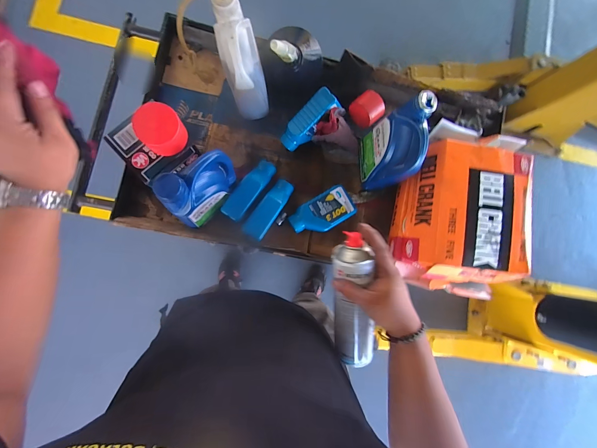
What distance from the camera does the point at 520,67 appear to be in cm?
141.1

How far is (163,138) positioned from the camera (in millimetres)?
403

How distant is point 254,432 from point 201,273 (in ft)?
3.382

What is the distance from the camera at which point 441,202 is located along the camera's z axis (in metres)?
0.502

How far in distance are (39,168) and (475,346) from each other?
1741 mm

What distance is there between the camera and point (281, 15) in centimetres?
197.3

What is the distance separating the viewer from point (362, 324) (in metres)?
0.438

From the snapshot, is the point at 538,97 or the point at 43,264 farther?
the point at 538,97

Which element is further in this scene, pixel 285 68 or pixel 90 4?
pixel 90 4

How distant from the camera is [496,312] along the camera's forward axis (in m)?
1.362

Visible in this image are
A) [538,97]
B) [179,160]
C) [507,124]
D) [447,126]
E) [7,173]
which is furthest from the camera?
[507,124]

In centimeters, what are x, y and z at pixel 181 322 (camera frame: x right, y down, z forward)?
(-21.9, 18.4, 51.3)

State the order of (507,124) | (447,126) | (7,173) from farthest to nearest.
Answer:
(507,124) → (447,126) → (7,173)

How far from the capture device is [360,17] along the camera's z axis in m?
1.945

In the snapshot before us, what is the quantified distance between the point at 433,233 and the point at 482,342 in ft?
4.041

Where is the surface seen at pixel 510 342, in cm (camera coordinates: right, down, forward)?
(98.3, 54.7, 127.7)

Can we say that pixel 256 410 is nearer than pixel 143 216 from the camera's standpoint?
Yes

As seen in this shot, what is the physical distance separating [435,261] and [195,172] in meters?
0.436

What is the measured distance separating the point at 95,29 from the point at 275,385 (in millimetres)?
1978

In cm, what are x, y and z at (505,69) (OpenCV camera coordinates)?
(107.9, -80.4, 143.6)

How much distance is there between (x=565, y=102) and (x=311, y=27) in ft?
5.262

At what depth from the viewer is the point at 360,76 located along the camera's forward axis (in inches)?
23.94

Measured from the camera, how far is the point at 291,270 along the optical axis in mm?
1294
